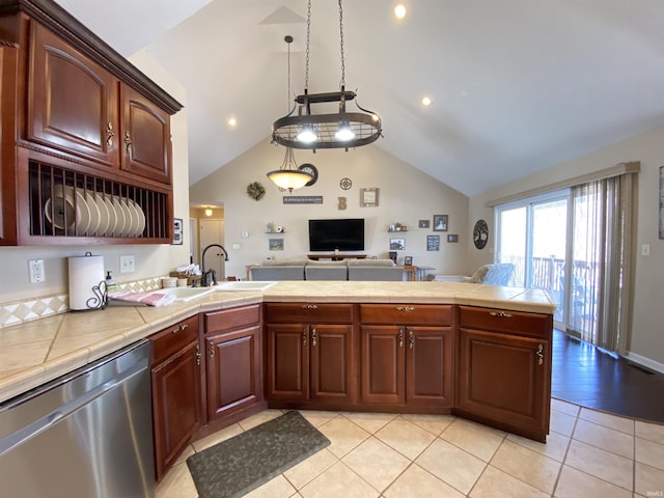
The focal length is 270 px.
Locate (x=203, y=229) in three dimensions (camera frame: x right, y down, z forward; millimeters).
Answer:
(-3743, -561, 7953)

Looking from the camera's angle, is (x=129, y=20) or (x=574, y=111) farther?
(x=574, y=111)

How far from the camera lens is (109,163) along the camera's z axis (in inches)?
57.1

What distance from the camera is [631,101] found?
254cm

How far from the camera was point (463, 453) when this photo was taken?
1.63m

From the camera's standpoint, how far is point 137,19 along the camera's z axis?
1.58m

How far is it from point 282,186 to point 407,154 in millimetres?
3753

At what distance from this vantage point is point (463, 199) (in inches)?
259

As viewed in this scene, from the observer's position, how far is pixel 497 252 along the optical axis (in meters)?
5.56

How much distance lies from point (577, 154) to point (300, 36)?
409cm

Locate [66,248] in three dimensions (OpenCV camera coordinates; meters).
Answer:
(-1.52, 0.00, 1.56)

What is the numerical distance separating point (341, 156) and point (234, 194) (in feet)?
9.24

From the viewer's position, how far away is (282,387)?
1.99 metres

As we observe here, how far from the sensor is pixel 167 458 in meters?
1.41

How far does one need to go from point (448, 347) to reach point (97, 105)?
2492 millimetres

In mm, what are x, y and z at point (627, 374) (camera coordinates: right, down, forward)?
(2757, 1168, 2543)

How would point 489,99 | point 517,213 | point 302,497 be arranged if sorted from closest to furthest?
point 302,497, point 489,99, point 517,213

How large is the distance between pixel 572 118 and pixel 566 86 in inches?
18.5

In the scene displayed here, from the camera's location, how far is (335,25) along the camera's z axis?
11.7 ft

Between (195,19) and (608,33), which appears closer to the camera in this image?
(608,33)

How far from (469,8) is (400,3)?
702mm

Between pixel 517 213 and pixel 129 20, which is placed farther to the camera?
pixel 517 213

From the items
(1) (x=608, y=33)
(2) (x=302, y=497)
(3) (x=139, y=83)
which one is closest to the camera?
(2) (x=302, y=497)
